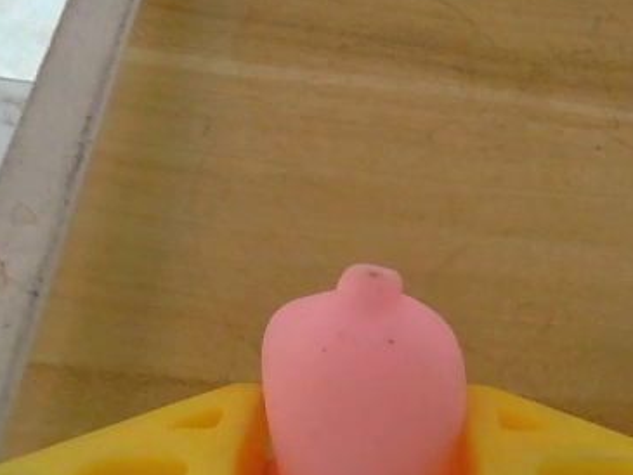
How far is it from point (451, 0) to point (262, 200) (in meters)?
0.078

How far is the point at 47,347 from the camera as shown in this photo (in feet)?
0.373

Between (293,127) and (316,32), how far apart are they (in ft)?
0.096

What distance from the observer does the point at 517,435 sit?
7.5 cm

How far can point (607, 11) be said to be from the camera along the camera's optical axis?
17.4 cm

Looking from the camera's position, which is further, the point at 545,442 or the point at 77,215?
the point at 77,215

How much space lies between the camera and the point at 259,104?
0.474 feet

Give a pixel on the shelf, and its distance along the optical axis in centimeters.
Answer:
(529, 179), 14.2 centimeters

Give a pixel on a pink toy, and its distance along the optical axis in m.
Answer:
(359, 396), 0.081 m

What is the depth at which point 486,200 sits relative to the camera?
0.453 ft

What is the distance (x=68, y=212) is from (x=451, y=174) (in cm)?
7.6

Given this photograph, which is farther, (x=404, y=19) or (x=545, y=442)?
(x=404, y=19)

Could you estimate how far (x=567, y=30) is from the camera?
6.60 inches

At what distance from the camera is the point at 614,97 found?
158mm

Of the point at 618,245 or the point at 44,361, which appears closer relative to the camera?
the point at 44,361

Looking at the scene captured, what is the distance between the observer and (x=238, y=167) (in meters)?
0.136

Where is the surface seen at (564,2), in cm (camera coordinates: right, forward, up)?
(6.6, 17.3, 6.2)

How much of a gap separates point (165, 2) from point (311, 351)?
4.12 inches

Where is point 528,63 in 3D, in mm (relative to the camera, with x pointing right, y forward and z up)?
(51, 160, 42)
